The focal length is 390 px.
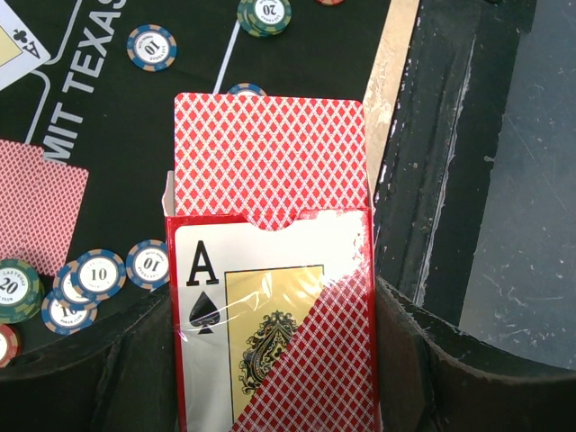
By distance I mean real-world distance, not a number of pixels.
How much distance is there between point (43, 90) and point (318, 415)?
0.327 m

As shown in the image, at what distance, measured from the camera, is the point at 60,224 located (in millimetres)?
310

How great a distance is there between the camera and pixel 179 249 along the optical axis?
0.114 m

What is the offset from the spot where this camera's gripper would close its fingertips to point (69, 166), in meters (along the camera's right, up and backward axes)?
(-0.172, 0.065, -0.166)

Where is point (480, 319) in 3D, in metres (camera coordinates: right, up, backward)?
(0.186, -0.099, -0.363)

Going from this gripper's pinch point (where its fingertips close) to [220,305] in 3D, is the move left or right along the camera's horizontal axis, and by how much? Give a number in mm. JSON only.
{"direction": "left", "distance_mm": 18}

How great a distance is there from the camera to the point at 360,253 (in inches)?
4.89

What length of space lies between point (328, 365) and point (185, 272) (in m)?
0.052

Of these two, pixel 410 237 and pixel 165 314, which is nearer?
pixel 165 314

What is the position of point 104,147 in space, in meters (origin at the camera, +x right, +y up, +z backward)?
(-0.149, 0.056, -0.320)

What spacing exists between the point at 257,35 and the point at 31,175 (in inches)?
8.69

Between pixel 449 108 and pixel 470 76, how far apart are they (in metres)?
0.042

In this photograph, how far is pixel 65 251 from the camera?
0.308 metres

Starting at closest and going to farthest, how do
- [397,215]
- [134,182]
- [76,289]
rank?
[76,289] < [134,182] < [397,215]

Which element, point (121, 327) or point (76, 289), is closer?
point (121, 327)

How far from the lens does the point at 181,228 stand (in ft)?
0.376

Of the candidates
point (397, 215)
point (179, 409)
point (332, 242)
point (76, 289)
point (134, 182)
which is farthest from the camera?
point (397, 215)

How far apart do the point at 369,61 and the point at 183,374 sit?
1.147 feet

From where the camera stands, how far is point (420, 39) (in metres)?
0.377

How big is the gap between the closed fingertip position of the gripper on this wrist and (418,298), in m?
0.245

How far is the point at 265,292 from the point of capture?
0.117 meters

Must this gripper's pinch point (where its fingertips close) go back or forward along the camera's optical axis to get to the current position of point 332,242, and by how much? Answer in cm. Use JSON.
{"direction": "back", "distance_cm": 2.6}

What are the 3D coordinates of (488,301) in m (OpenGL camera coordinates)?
(0.195, -0.083, -0.366)

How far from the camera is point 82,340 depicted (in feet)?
0.258

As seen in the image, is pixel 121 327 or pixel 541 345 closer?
pixel 121 327

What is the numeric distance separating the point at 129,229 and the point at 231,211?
0.230 meters

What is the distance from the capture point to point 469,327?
0.361 m
